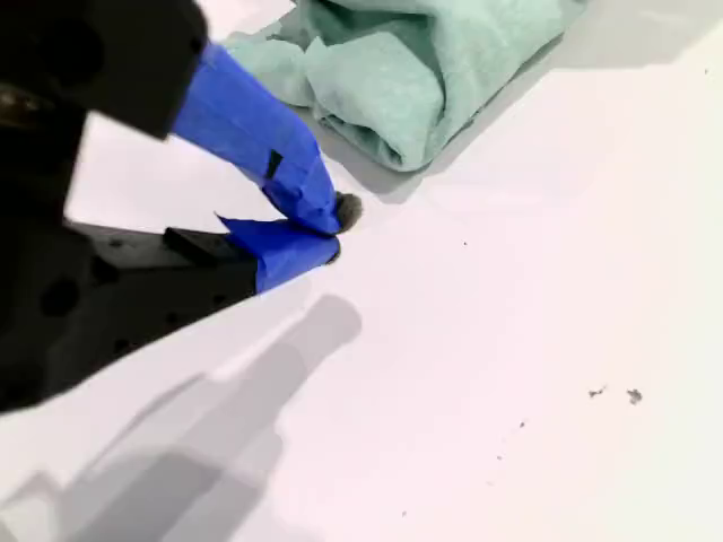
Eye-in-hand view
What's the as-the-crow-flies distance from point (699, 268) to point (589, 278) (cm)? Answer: 2.6 centimeters.
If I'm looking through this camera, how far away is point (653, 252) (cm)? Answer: 13.1 centimeters.
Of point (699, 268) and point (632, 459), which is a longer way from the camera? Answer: Point (699, 268).
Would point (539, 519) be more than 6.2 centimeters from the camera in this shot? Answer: Yes.
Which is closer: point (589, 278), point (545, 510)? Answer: Point (545, 510).
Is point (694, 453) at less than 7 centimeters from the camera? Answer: No.
